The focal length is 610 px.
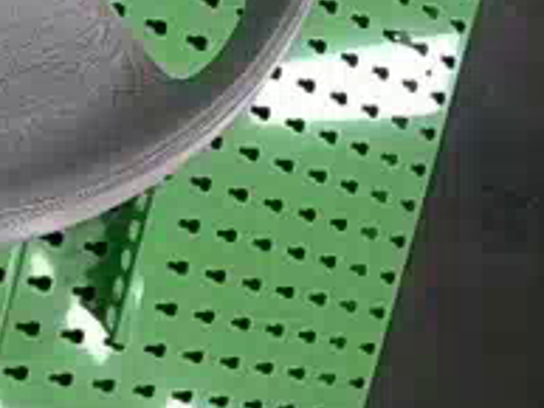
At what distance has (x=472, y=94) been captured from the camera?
0.965 metres

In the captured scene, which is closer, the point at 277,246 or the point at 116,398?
the point at 116,398

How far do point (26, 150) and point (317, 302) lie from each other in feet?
2.217

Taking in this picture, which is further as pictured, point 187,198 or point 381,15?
point 381,15

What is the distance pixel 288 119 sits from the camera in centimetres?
73.9

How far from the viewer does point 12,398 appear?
23.78 inches

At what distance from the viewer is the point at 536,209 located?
105.9 cm

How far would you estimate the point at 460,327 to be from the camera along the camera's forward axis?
1010mm

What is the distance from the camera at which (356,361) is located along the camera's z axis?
82.6cm

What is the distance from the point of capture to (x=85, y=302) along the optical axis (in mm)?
637

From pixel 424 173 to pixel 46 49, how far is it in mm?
739

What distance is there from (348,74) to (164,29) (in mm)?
238

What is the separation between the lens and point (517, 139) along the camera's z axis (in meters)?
1.020

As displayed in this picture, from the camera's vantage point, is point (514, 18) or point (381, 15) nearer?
point (381, 15)

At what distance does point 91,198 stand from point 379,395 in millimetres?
877

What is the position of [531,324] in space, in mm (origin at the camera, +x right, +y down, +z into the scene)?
(429, 205, 1087)

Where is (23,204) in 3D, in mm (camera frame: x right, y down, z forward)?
(-56, 0, 132)

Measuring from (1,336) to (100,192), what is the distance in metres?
0.528

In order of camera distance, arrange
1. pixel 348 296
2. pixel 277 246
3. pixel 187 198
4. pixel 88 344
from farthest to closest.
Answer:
1. pixel 348 296
2. pixel 277 246
3. pixel 187 198
4. pixel 88 344

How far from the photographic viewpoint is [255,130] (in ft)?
2.357

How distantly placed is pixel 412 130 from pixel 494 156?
0.232m

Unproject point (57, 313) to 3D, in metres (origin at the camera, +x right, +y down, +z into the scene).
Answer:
(-0.228, 0.117, 0.621)

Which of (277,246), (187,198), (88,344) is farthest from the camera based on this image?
(277,246)
